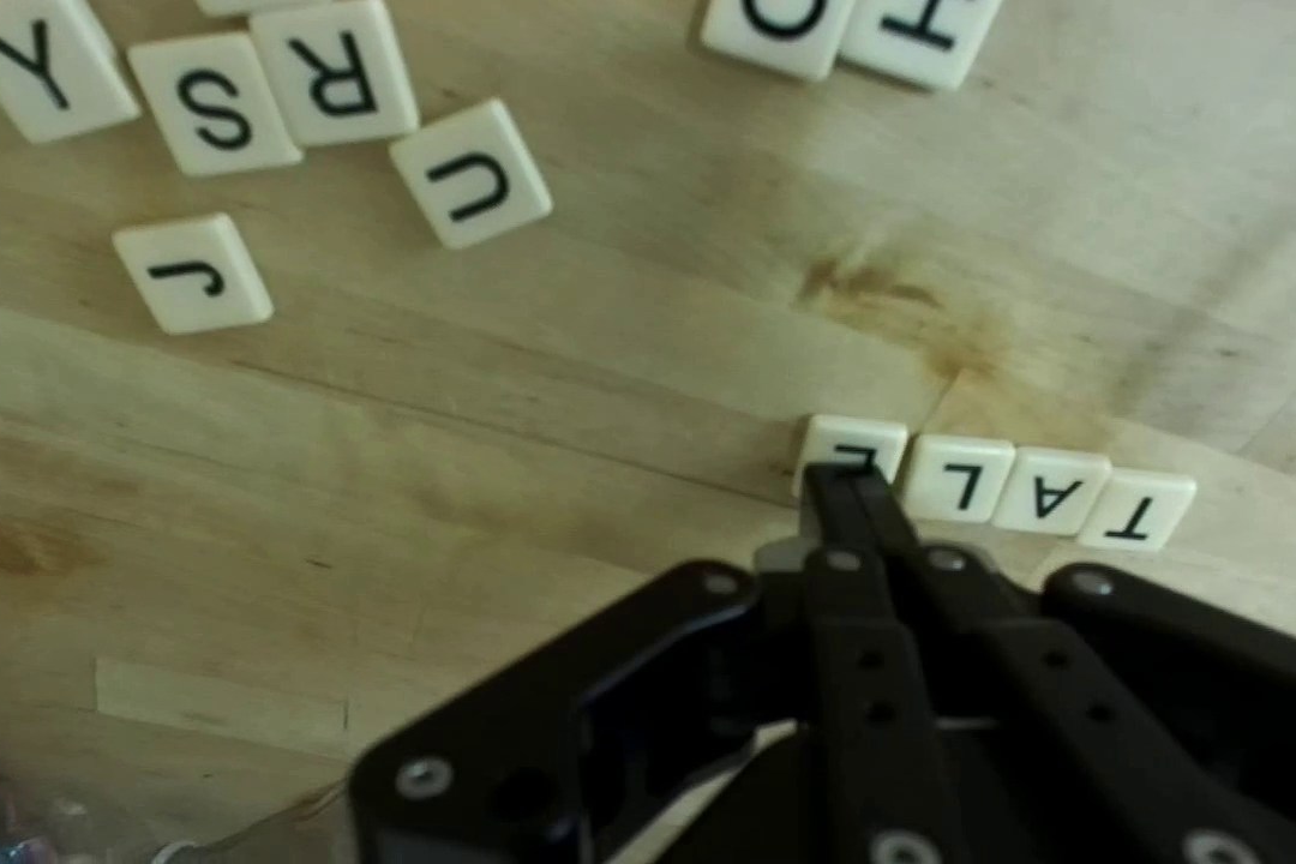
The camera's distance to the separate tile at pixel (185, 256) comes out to six inches.
